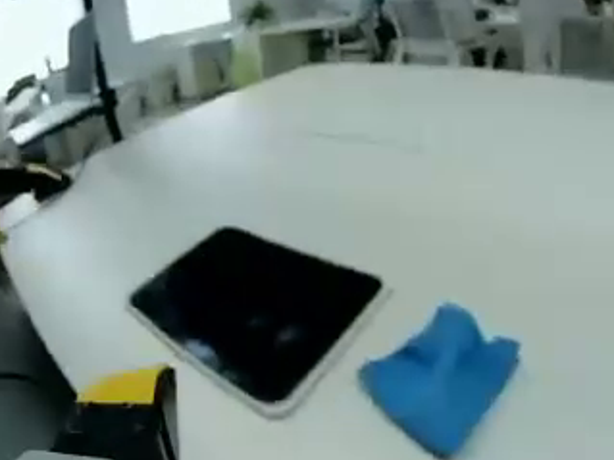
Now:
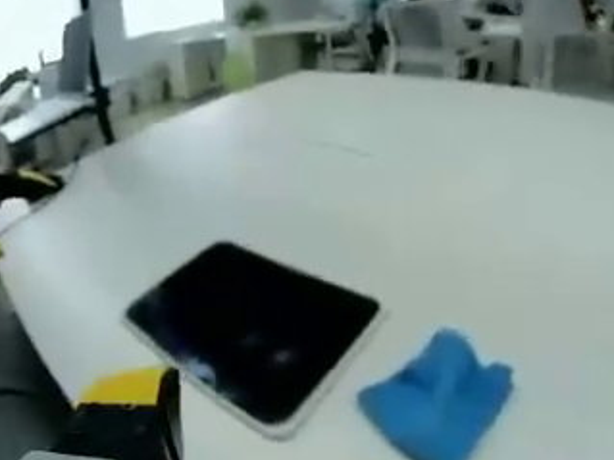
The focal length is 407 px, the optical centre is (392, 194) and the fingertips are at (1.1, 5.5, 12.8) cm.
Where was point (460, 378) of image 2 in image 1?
[462, 353]
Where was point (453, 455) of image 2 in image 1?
[454, 432]
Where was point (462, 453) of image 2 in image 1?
[464, 430]
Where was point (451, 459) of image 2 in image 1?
[452, 436]
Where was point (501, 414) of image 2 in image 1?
[505, 390]
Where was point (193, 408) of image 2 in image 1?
[191, 395]
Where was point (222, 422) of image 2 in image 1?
[221, 403]
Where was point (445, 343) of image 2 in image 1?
[448, 318]
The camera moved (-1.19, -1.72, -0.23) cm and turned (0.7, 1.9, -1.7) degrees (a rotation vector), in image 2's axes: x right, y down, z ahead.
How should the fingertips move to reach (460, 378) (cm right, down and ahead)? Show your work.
In image 1: (462, 353)
Lens distortion: too large to triangulate
Depth by eye ≈ 27.0 cm
Right of the camera ≈ 4.9 cm
Down from the camera ≈ 13.3 cm
Offset = (right, down, depth) − fingertips = (4.9, 13.3, 27.0) − (1.1, 5.5, 12.8) = (3.8, 7.8, 14.2) cm
Is that point where the fingertips would close? no
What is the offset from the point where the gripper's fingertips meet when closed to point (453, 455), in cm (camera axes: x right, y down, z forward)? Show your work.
In image 1: (454, 432)
Lens distortion: too large to triangulate
Depth by eye ≈ 21.7 cm
Right of the camera ≈ 3.8 cm
Down from the camera ≈ 16.5 cm
Offset = (right, down, depth) − fingertips = (3.8, 16.5, 21.7) − (1.1, 5.5, 12.8) = (2.7, 11.0, 8.9) cm
Is that point where the fingertips would close? no
